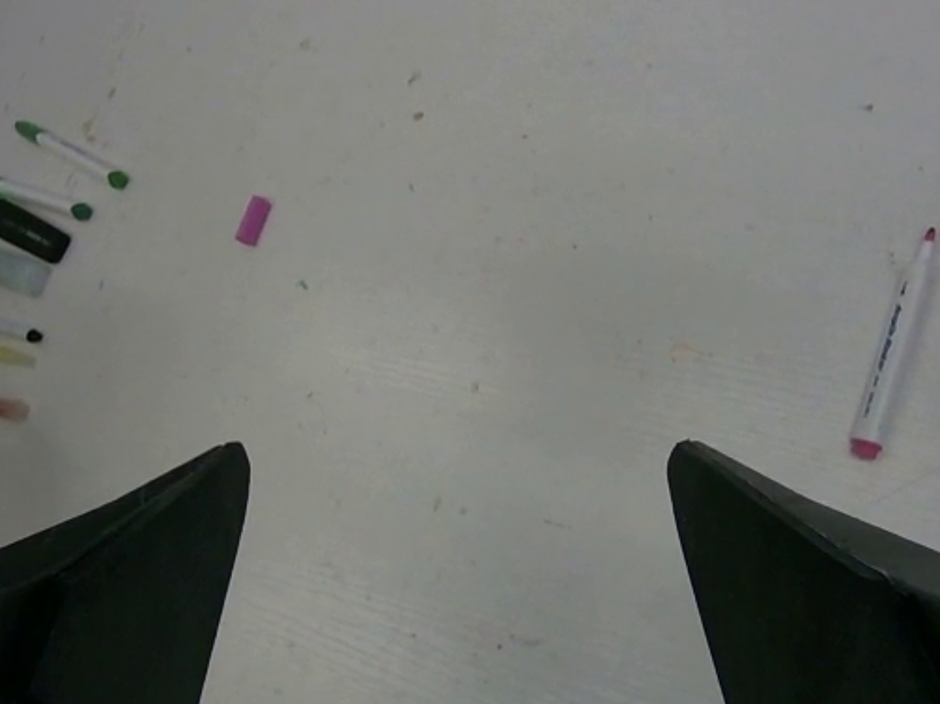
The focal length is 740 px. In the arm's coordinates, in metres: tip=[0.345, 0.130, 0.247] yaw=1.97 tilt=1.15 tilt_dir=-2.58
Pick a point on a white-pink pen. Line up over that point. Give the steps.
White-pink pen: at (899, 333)
Going straight down, the gripper lands at: (615, 479)
Error right in the image ≈ 0.132 m
Error up in the image ≈ 0.064 m
Image right, in the arm's axes = (cos(yaw), sin(yaw)) = (cos(1.97), sin(1.97)) = (-0.389, 0.921)
Image up, in the arm's axes = (-sin(yaw), cos(yaw)) = (-0.921, -0.389)
Move = error right · image right + error up · image up = 0.132 · (-0.389, 0.921) + 0.064 · (-0.921, -0.389) = (-0.110, 0.097) m
New position = tip + move = (0.345, 0.130) + (-0.110, 0.097) = (0.235, 0.227) m
Length of the move = √((-0.110)² + 0.097²) = 0.147 m
Lined up already (within 0.02 m)? 0.147 ≥ 0.02, so no
